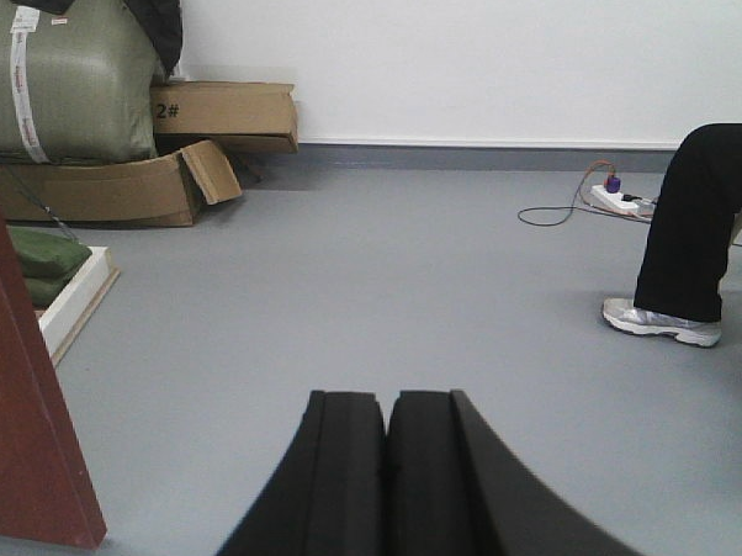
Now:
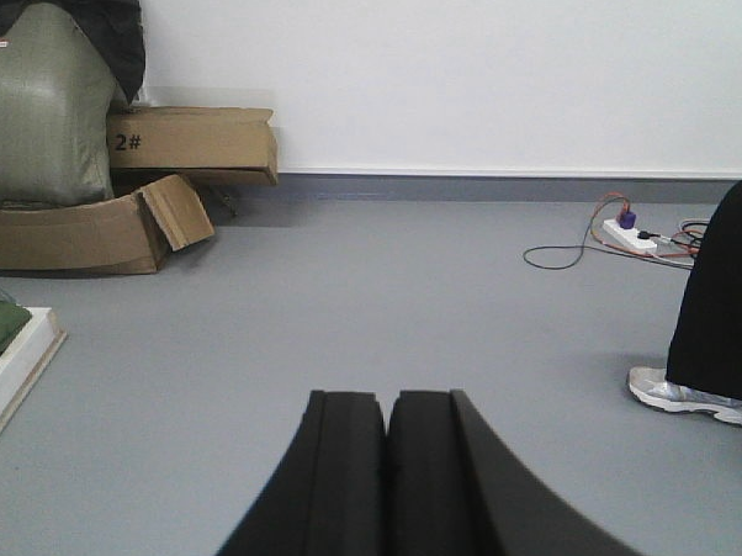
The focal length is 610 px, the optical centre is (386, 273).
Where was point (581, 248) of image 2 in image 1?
[570, 209]
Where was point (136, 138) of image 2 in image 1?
[174, 107]
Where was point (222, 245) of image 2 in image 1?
[249, 205]
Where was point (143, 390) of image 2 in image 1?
[189, 314]
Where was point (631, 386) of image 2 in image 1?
[605, 313]
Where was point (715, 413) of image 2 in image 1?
[676, 335]
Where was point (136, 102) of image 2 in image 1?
[172, 77]
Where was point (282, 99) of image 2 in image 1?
[302, 75]
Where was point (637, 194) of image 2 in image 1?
[623, 164]
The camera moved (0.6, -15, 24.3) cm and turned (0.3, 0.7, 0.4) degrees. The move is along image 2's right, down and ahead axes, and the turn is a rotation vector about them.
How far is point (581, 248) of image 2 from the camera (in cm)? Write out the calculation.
Match in image 1: (570, 209)
Lens distortion: small
Corrected for the turn = (570, 209) rotated by (-0.3, -0.7, -0.4) degrees = (561, 211)
Disparity in y = 211 - 248 = -37 px
Pixels from centre = 211 - 273 = -62 px
Depth = (focal length * move down - pixels from centre * move ahead) / disparity = (610 * (-15) - (-62) * 24.3) / (-37) = (-9150 - (-1506.6)) / (-37) = -7643.4 / (-37) = 206.6 cm
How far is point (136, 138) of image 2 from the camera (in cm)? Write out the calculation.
Match in image 1: (174, 107)
Lens distortion: small
Corrected for the turn = (174, 107) rotated by (-0.3, -0.7, -0.4) degrees = (165, 111)
Disparity in x = 165 - 136 = 29 px
Pixels from centre = 165 - 386 = -221 px
Depth = (focal length * move right - pixels from centre * move ahead) / disparity = (610 * 0.6 - (-221) * 24.3) / 29 = (366 - (-5370.3)) / 29 = 5736.3 / 29 = 197.8 cm
